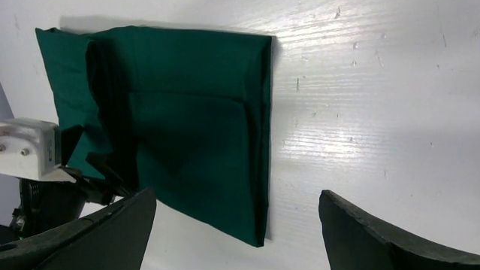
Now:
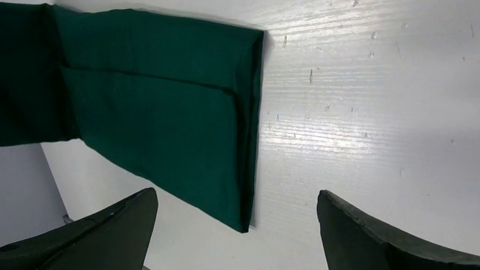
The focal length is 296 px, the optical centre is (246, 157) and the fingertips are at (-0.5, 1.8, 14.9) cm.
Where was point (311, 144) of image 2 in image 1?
[299, 149]
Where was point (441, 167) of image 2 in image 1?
[422, 168]
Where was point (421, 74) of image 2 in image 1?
[400, 80]
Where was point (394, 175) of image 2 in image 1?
[379, 177]
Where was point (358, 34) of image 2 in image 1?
[341, 44]
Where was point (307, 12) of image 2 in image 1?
[292, 23]
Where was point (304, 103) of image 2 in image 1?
[291, 110]
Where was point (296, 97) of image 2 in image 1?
[283, 104]
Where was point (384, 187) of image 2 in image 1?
[371, 189]
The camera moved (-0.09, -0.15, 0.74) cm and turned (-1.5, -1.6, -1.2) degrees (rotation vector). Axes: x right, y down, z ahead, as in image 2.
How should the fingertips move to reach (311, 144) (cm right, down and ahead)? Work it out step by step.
In image 1: (299, 149)
Lens distortion: small
Without the rotation = (299, 149) rotated by (1.5, 1.6, 1.2) degrees = (308, 142)
Disparity in x = 308 − 311 = -3 px, too small to triangulate
Depth by eye ≈ 26.4 cm
Right of the camera = (x − centre x) × depth / focal length = (311 − 246) × 26.4 / 296 = 5.8 cm
Down from the camera = (y − centre y) × depth / focal length = (144 − 157) × 26.4 / 296 = -1.2 cm
From the fingertips = (right, down, depth) − fingertips = (5.8, -1.2, 26.4) − (-0.5, 1.8, 14.9) = (6.3, -3.0, 11.5) cm
Would closing now pinch that exact spot? no
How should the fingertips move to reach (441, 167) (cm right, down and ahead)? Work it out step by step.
In image 1: (422, 168)
Lens distortion: small
Without the rotation = (422, 168) rotated by (1.5, 1.6, 1.2) degrees = (433, 164)
Disparity in x = 433 − 441 = -8 px, too small to triangulate
Depth by eye ≈ 20.3 cm
Right of the camera = (x − centre x) × depth / focal length = (441 − 246) × 20.3 / 296 = 13.4 cm
Down from the camera = (y − centre y) × depth / focal length = (167 − 157) × 20.3 / 296 = 0.7 cm
From the fingertips = (right, down, depth) − fingertips = (13.4, 0.7, 20.3) − (-0.5, 1.8, 14.9) = (13.9, -1.1, 5.4) cm
Would closing now pinch that exact spot? no
